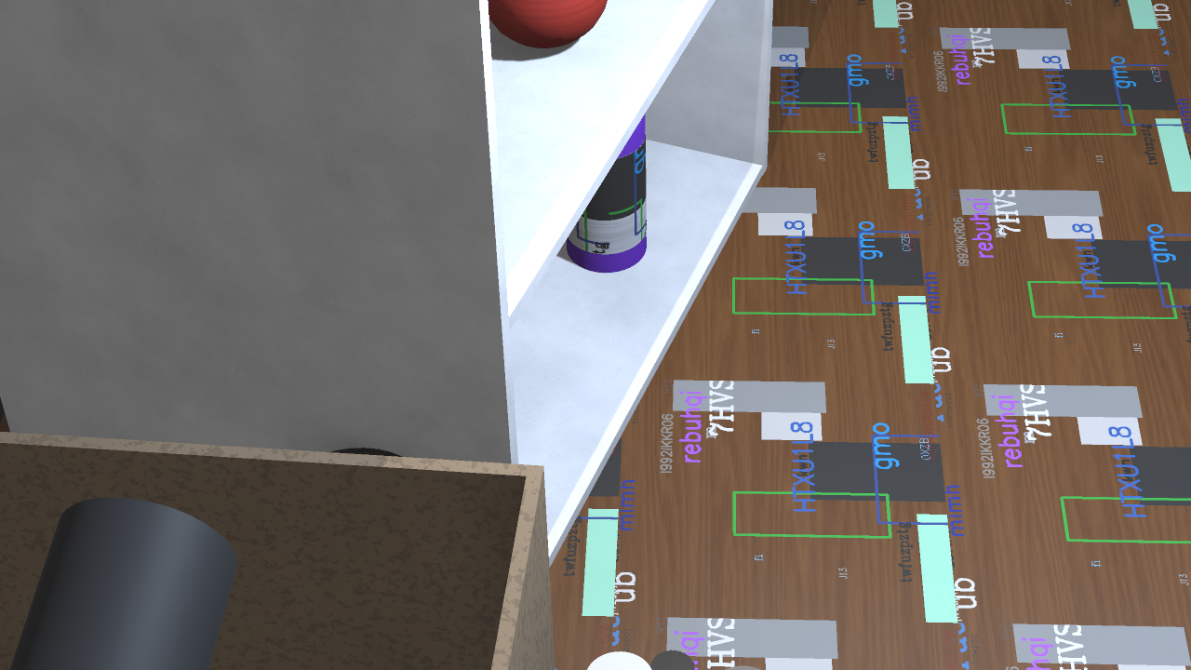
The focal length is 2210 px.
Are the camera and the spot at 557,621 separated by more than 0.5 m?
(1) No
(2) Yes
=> 2
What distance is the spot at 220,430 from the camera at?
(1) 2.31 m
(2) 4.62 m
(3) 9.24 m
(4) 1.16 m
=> 4
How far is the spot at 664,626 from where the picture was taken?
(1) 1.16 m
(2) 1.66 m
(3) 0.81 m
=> 1
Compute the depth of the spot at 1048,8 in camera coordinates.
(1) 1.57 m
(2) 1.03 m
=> 1
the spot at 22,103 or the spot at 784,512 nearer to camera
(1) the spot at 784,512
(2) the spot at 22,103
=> 2
